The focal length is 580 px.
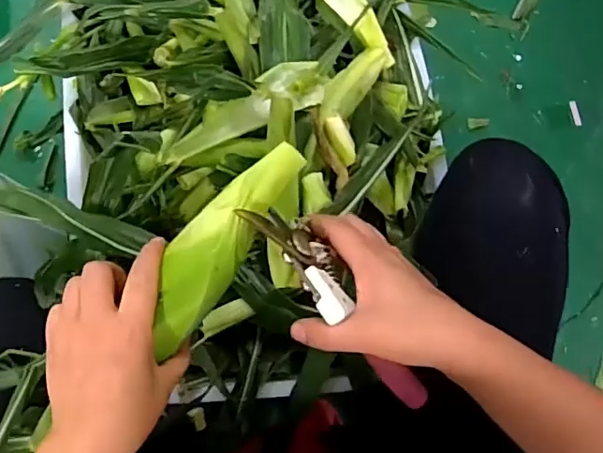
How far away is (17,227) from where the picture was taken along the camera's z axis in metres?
0.728

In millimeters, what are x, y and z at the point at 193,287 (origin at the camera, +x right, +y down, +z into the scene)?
(-74, 42, 393)

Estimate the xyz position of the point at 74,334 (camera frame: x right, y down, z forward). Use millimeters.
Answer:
(-153, 75, 366)

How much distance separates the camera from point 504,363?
1.214ft

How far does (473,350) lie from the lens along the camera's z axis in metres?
0.378

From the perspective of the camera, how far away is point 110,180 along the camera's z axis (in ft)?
1.813

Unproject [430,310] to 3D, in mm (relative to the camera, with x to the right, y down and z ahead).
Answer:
(92, 56, 392)

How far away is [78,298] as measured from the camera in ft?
1.232

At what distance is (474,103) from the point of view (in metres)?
0.982

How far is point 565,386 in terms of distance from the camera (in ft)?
1.211

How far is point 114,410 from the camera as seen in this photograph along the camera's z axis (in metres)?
0.351

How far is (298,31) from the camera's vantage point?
23.07 inches
